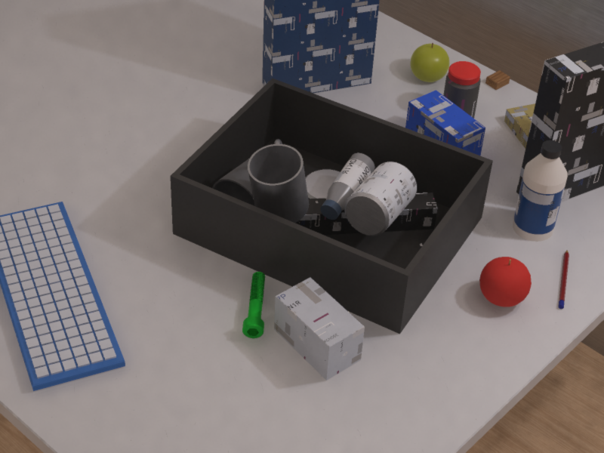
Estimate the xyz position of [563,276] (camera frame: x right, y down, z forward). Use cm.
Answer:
(40.2, 7.7, 182.4)

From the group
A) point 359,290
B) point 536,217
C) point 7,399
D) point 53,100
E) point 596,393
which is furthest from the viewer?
point 596,393

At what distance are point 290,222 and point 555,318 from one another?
422mm

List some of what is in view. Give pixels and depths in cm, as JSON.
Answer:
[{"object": "keyboard", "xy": [53, 299], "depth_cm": 173.7}, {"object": "jar", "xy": [463, 85], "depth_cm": 204.4}]

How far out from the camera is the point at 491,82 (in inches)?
86.17

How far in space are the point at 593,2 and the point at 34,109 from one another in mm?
1018

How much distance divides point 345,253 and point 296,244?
8.3 centimetres

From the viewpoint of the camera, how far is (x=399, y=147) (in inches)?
75.47

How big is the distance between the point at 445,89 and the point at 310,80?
0.806 ft

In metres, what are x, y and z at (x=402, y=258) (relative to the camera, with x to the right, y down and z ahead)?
(0.157, 0.050, 1.846)

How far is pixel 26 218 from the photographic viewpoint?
1.859 metres

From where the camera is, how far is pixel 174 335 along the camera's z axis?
1.713 metres

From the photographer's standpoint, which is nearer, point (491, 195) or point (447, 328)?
point (447, 328)

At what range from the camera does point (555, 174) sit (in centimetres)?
181.1

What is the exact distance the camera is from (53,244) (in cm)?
181.7

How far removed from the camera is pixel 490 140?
2.080 metres

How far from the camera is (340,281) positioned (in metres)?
1.731

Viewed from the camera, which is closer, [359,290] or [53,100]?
[359,290]
